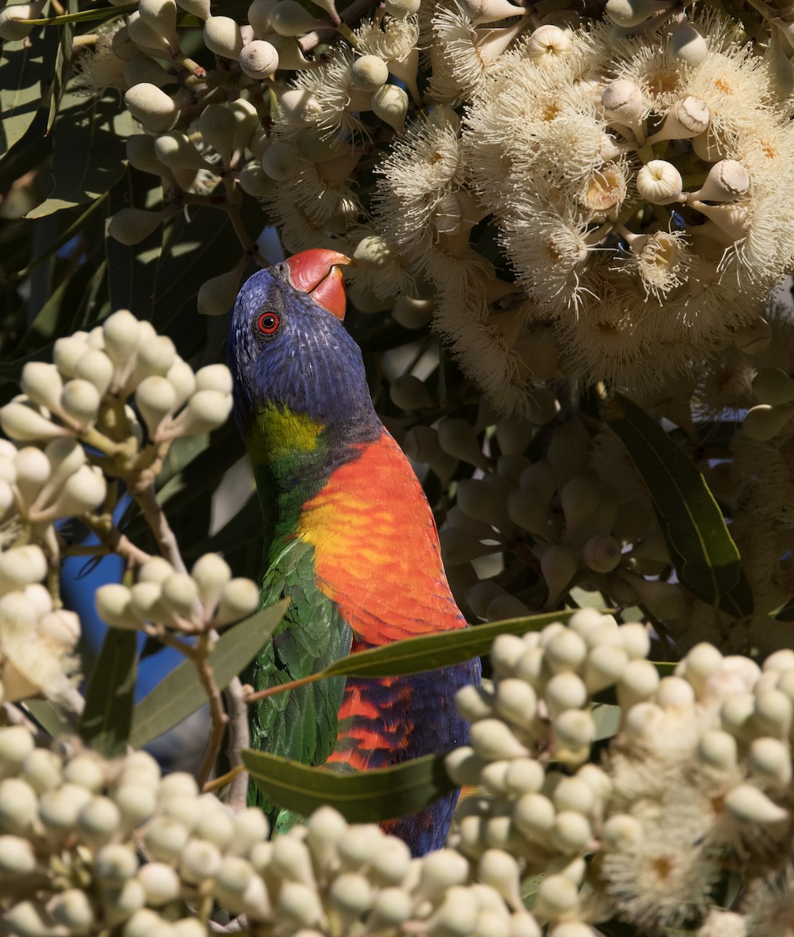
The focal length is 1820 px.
1. For my depth test, please say which of the spot at pixel 297,298 and the spot at pixel 192,618 is the farther object. Use a full sentence.
Of the spot at pixel 297,298 and the spot at pixel 192,618, the one farther from the camera is the spot at pixel 297,298.
2. For my depth test, please say which of the spot at pixel 642,219 and the spot at pixel 322,528 is the farther object. Use a full sentence.
Of the spot at pixel 642,219 and the spot at pixel 322,528, the one farther from the camera is the spot at pixel 322,528.
3. Let me know the depth of the rainbow lorikeet. (in millimetres) Use a full sentence.
The camera sees the rainbow lorikeet at a depth of 603 millimeters.
